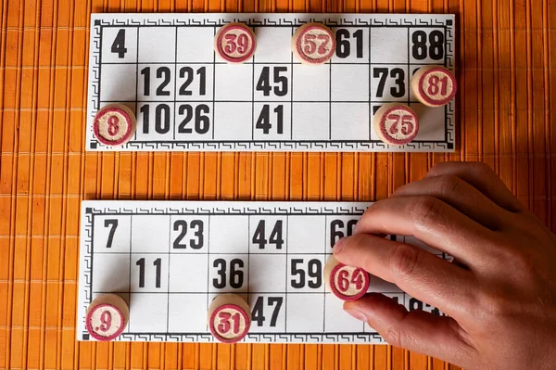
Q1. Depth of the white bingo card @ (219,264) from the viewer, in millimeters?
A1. Maybe 358 mm.

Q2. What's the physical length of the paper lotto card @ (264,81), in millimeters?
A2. Probably 205 mm.

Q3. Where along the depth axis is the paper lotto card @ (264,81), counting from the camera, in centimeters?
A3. It's roughly 36.3 cm from the lens.

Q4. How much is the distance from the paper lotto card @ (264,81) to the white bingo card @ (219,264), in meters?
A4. It's about 0.106 m.

